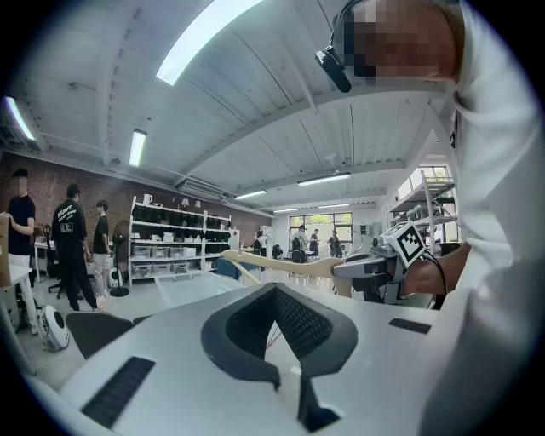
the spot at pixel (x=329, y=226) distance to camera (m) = 5.2
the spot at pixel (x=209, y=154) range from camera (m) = 2.2
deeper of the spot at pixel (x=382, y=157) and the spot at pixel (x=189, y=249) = spot at pixel (x=189, y=249)
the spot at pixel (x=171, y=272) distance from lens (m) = 2.7
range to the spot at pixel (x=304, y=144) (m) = 2.1
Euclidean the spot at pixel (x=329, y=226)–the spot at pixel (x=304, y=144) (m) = 3.9
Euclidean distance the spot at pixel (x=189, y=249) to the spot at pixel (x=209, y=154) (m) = 2.6
